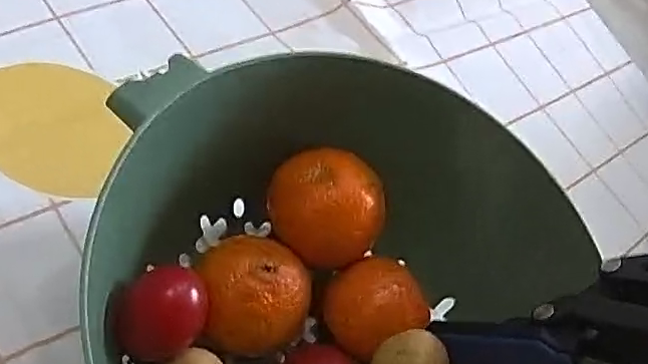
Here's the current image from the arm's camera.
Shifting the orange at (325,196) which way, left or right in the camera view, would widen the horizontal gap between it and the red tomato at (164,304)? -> right
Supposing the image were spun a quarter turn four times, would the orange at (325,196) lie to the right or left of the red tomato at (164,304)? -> right
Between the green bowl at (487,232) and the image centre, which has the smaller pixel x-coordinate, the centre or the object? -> the centre
